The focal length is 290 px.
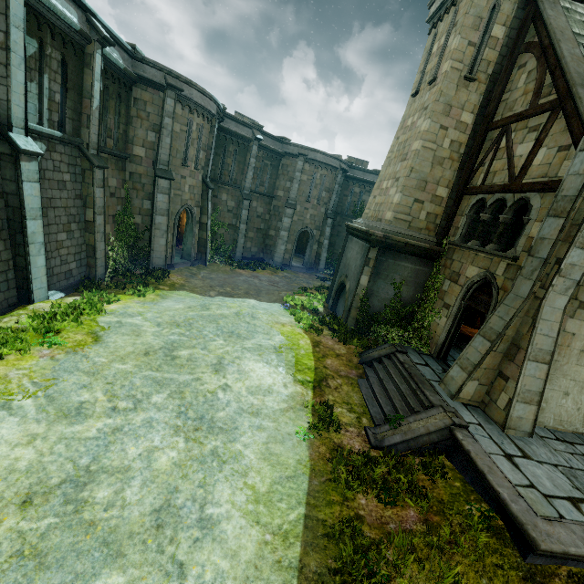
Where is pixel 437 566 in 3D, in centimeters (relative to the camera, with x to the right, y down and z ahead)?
(258, 487, 518)

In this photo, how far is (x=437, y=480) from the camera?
678 centimetres

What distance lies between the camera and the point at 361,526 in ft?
17.8

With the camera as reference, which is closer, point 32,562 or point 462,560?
point 32,562

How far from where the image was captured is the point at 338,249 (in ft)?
97.2

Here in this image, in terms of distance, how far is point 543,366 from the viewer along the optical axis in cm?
759

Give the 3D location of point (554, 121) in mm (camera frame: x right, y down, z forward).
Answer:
(7623, -4945, 8484)

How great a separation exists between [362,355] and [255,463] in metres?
6.54

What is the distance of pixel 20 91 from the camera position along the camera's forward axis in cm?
838

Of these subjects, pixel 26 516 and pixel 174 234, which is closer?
pixel 26 516

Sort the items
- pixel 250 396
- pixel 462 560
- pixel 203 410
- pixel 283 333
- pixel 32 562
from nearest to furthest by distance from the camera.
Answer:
pixel 32 562 → pixel 462 560 → pixel 203 410 → pixel 250 396 → pixel 283 333

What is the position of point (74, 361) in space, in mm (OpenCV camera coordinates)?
(-5540, 1777, 7434)

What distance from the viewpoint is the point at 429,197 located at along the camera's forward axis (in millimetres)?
12242

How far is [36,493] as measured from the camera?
15.6ft

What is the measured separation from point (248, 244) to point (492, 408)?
69.2ft

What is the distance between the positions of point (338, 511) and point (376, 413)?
3.53 meters

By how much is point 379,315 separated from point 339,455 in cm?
757

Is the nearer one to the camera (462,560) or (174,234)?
(462,560)

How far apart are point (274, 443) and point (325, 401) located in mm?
2136

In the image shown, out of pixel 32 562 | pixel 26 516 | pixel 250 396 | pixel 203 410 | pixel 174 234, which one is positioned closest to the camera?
pixel 32 562

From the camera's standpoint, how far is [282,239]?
2600 centimetres

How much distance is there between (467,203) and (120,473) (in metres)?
13.8

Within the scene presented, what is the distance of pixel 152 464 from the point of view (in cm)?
573
